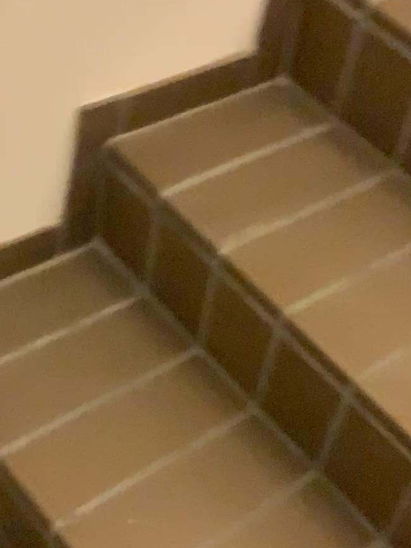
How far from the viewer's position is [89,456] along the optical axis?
3.64 ft

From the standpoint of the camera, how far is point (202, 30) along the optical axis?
1197 millimetres

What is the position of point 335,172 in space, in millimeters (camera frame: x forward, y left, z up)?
(1262, -160, 125)

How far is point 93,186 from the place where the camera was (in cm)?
124

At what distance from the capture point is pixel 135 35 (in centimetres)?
113

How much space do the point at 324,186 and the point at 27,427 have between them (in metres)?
0.46

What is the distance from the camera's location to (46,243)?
1.28 meters

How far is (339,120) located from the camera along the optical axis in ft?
4.29

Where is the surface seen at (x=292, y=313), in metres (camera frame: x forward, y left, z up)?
(1.09, -0.09, -0.04)

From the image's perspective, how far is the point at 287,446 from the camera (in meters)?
1.17

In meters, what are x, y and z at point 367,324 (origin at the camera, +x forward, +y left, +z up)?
(1.08, -0.17, -0.05)

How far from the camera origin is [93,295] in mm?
1295

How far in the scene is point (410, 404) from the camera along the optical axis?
3.35ft
